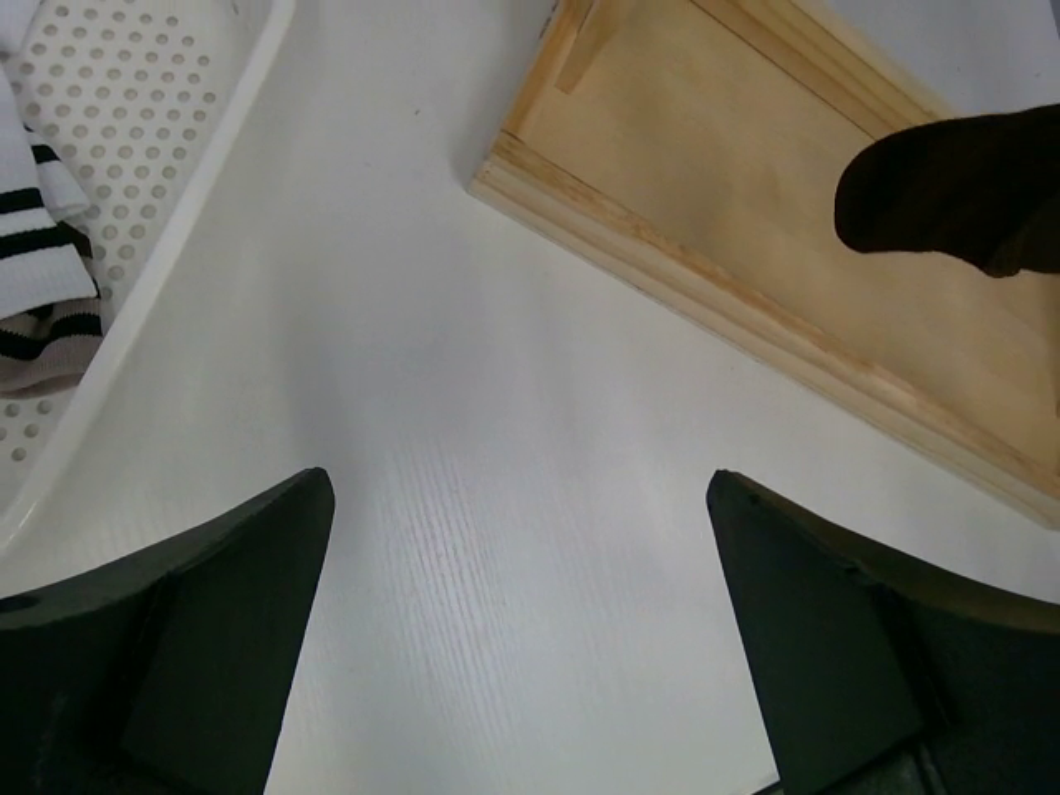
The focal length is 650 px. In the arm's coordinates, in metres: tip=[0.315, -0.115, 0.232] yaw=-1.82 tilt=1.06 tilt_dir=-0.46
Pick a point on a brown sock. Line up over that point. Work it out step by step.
Brown sock: pixel (966, 189)
Where the gripper would land: (384, 495)
Offset right in the picture ≈ 0.207 m
Offset up in the picture ≈ 0.129 m
Picture right, in the arm's axes = (cos(yaw), sin(yaw)) = (cos(-1.82), sin(-1.82)) = (-0.247, -0.969)
Picture up, in the arm's axes = (-sin(yaw), cos(yaw)) = (0.969, -0.247)
Move = offset right * picture right + offset up * picture up = 0.207 * (-0.247, -0.969) + 0.129 * (0.969, -0.247) = (0.074, -0.232) m
Goal = tip + move = (0.315, -0.115) + (0.074, -0.232) = (0.389, -0.347) m
Distance to move = sqrt(0.074^2 + (-0.232)^2) = 0.244 m
Lined up to begin with (within 0.02 m)? 0.244 >= 0.02, so no
